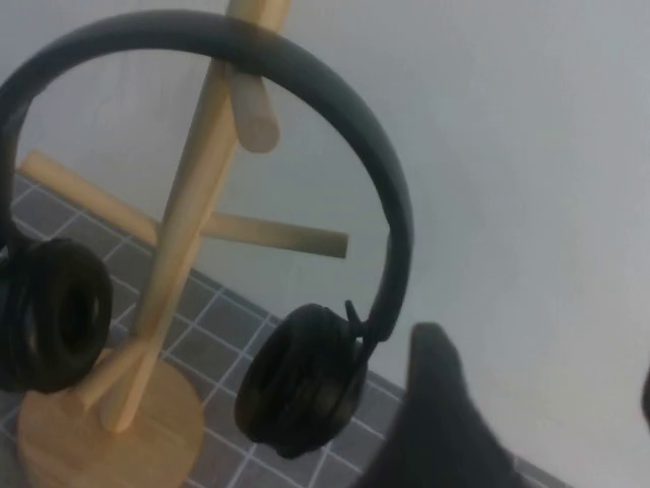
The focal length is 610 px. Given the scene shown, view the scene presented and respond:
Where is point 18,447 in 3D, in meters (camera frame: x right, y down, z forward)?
(-0.213, 0.141, 0.443)

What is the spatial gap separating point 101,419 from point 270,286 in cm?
21.4

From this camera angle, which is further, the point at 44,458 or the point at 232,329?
the point at 232,329

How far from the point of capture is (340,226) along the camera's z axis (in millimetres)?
558

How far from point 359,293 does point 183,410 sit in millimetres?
193

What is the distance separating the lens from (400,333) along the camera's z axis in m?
0.589

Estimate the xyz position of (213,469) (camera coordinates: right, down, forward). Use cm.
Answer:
(-7.9, 16.8, 47.3)

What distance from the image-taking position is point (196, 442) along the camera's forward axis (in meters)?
0.490

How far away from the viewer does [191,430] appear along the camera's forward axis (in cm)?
49.8

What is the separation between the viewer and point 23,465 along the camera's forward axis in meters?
0.436

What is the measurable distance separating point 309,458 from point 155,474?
12.6 centimetres

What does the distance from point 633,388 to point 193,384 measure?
367mm

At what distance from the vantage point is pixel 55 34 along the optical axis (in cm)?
62.2

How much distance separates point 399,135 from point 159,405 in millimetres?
295

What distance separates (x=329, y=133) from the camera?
1.727 ft

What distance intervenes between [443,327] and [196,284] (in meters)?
0.263

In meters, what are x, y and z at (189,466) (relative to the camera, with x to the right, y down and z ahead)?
(-0.097, 0.164, 0.469)

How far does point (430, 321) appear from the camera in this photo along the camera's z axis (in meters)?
0.559

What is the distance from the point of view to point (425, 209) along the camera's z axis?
1.680ft
